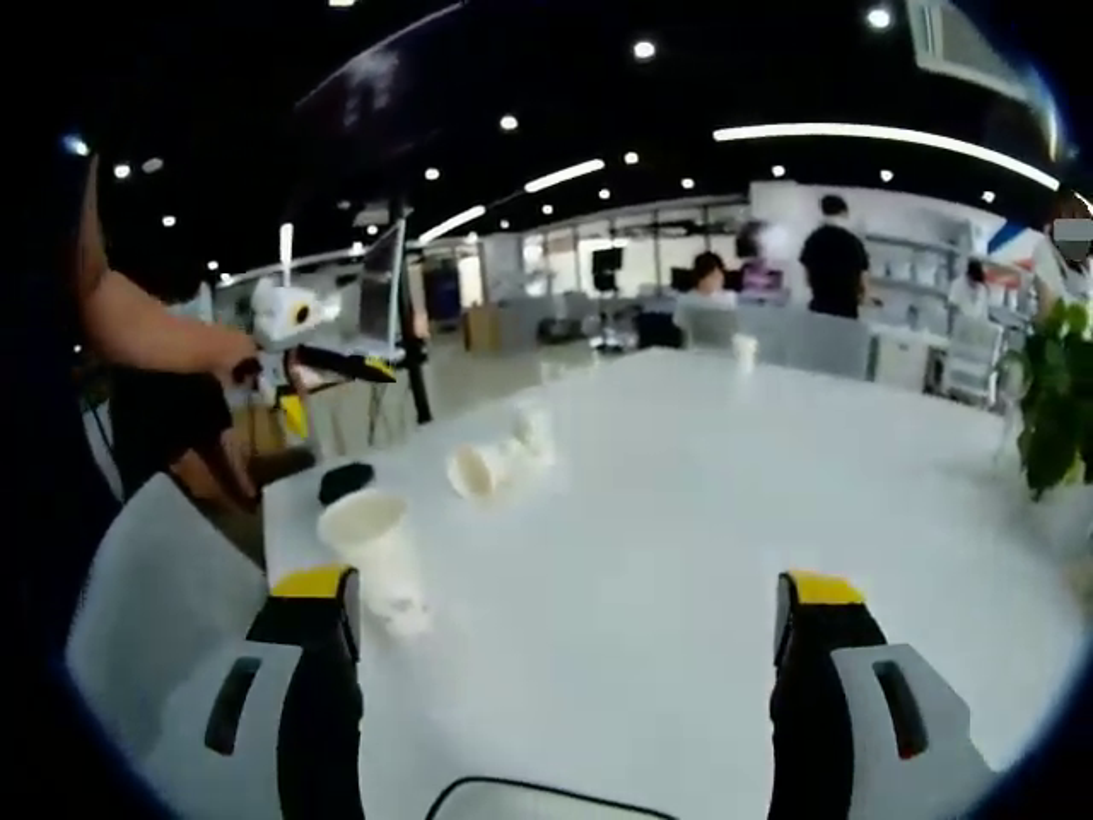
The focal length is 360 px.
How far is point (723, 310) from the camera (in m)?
1.901
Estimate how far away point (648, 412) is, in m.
0.642
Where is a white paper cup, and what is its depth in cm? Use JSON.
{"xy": [480, 468], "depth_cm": 40.0}
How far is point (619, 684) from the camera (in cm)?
18.7
